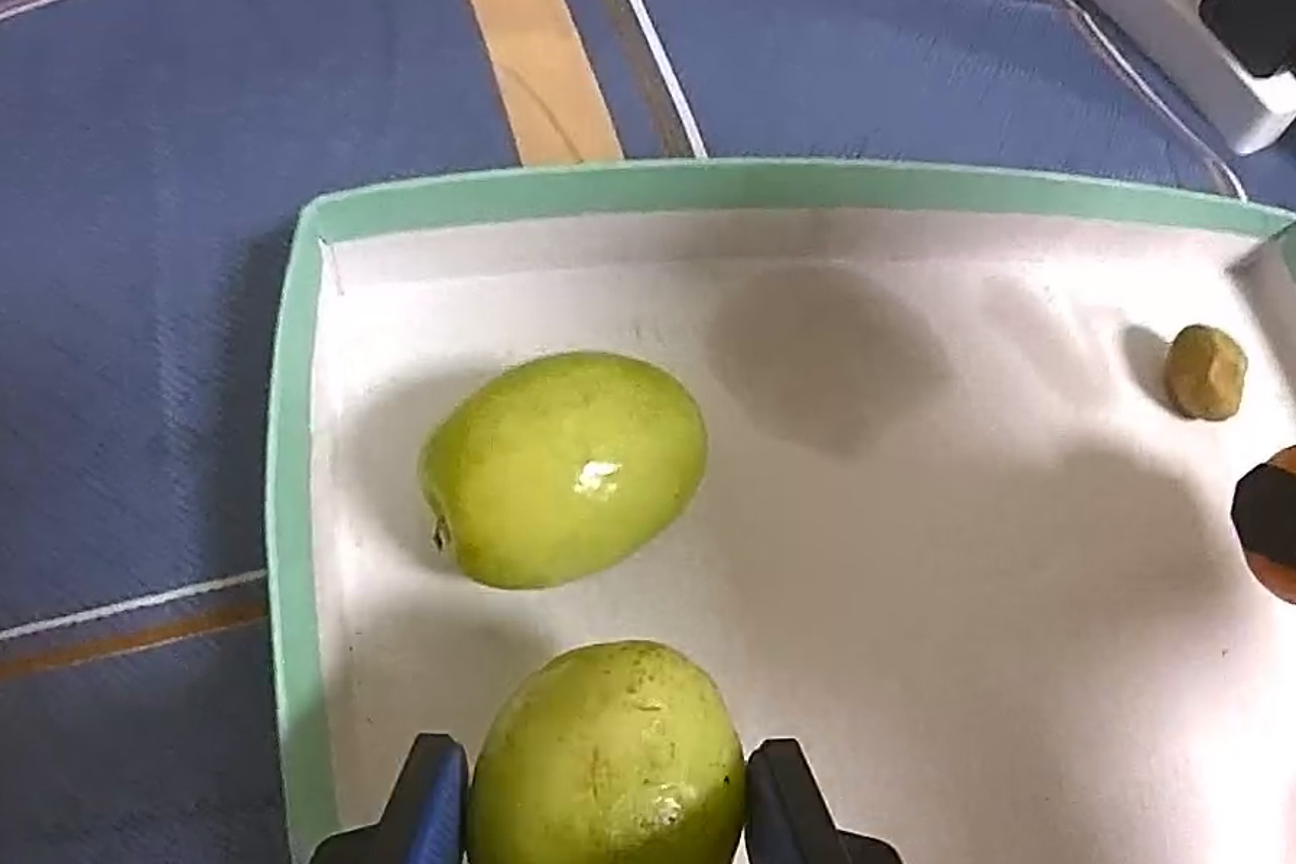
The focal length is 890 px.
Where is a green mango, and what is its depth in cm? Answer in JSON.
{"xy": [577, 455], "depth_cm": 13.9}
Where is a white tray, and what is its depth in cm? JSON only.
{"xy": [954, 554], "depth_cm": 17.7}
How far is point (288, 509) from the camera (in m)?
0.140
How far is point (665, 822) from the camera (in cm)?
9.8
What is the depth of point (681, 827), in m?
0.099
